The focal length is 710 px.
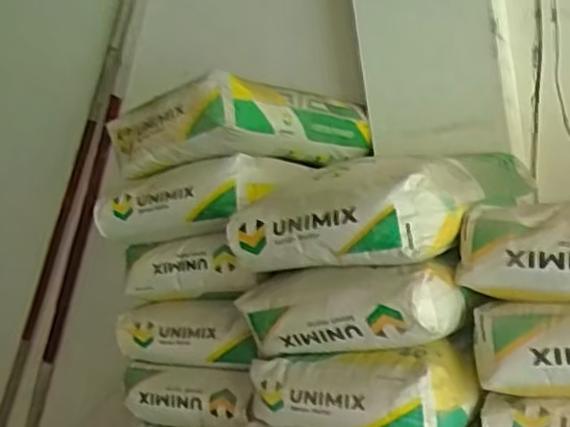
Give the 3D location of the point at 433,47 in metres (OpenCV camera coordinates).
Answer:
(0.322, -0.360, 1.528)

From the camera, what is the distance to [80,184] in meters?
2.291

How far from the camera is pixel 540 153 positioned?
4.562 feet

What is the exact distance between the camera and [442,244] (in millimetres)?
1003

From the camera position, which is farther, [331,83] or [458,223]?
[331,83]

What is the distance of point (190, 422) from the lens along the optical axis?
1330 millimetres

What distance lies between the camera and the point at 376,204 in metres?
0.981

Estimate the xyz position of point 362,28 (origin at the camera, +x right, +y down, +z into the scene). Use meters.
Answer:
(0.175, -0.419, 1.598)

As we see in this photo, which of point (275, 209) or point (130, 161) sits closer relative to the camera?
point (275, 209)

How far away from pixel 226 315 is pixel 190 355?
106mm

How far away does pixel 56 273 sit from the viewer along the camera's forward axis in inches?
95.88

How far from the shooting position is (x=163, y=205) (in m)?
1.335

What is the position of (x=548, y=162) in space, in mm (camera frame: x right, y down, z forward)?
(522, -102, 1392)

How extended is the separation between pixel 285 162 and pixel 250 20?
0.680 meters

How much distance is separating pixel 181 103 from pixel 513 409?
783 millimetres

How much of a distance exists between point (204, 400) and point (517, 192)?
69.4 cm

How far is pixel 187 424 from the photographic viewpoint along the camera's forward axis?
1330 mm

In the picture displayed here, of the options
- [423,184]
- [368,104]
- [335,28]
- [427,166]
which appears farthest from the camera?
[335,28]

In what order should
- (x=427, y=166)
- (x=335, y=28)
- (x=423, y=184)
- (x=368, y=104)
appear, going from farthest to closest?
(x=335, y=28) → (x=368, y=104) → (x=427, y=166) → (x=423, y=184)

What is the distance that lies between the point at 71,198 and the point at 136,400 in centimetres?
117.5

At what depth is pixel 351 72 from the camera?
1.798 meters

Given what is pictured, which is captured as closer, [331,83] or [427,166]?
[427,166]

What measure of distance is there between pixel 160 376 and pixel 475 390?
622mm
